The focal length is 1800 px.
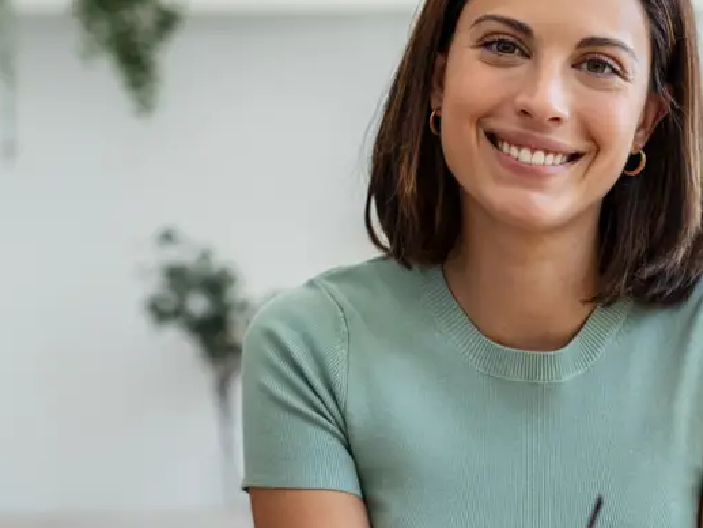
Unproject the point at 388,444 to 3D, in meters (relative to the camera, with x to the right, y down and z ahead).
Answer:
(0.03, 0.14, 1.41)

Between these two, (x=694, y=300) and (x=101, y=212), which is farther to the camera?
(x=101, y=212)

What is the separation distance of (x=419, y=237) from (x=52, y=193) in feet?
9.62

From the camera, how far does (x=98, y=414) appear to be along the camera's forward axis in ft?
14.3

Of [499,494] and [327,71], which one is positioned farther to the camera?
[327,71]

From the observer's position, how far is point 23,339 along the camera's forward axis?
14.3 ft

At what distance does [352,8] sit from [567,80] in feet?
9.35

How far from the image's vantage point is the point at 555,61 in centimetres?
141

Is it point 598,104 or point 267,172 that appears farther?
point 267,172

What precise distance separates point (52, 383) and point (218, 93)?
0.79 meters

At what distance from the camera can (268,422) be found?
1417mm

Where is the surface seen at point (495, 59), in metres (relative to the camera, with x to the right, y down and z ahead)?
(0.11, -0.16, 1.43)

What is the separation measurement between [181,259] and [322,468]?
296 centimetres

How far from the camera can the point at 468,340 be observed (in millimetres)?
1465

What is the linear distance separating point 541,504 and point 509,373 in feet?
0.38

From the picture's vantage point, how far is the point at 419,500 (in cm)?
140

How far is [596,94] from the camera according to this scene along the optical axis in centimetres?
142

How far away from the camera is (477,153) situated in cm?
143

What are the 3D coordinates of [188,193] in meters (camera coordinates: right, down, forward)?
(-0.38, -0.16, 4.35)

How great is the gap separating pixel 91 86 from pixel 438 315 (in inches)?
118

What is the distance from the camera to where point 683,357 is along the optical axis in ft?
4.75
